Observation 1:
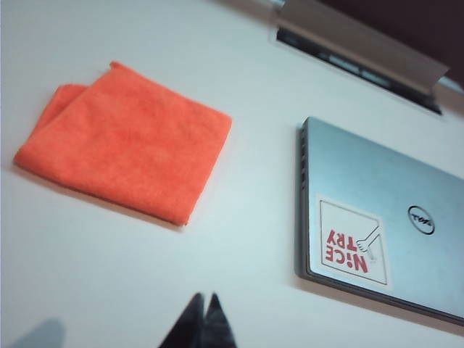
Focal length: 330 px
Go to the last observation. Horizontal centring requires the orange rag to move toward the right.
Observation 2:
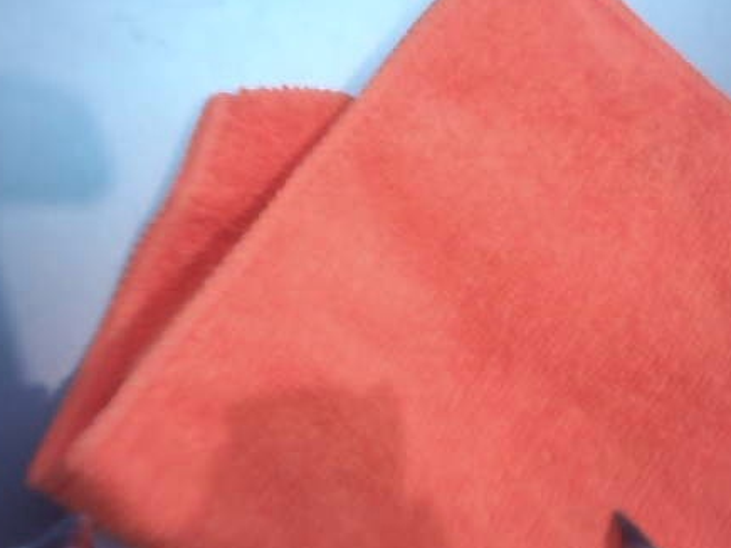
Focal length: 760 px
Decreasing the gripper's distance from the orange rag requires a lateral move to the right.
